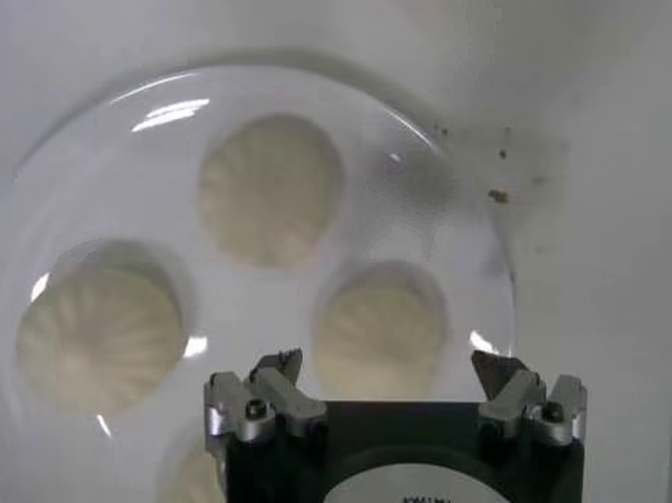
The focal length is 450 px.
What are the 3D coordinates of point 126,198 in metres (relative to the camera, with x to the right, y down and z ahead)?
(-0.122, -0.031, 0.271)

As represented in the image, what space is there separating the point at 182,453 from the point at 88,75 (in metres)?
0.236

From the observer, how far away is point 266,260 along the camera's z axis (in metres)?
0.284

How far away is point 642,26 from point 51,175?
40.3 centimetres

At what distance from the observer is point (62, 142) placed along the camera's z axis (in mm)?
254

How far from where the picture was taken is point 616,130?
308 millimetres

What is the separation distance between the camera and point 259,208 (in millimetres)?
282

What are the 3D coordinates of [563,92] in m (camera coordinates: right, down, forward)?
(0.161, -0.113, 0.305)

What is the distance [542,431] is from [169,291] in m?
0.220

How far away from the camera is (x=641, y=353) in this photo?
1.014 feet

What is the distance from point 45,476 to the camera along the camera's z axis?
272 mm

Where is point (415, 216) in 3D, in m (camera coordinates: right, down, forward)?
(0.052, -0.022, 0.286)

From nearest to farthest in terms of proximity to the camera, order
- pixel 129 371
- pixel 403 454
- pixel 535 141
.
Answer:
pixel 403 454 < pixel 129 371 < pixel 535 141

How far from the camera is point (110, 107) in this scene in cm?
25.7

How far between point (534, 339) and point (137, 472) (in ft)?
0.884

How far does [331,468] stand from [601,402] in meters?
0.262

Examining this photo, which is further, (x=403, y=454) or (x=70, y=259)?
(x=70, y=259)

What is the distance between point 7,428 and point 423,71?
331 millimetres

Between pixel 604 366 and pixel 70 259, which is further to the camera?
pixel 604 366

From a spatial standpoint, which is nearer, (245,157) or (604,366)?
(245,157)

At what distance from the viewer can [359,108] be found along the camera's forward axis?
0.273 m

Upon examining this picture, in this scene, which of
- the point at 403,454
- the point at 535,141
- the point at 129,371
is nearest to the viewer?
the point at 403,454

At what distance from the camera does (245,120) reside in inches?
10.74
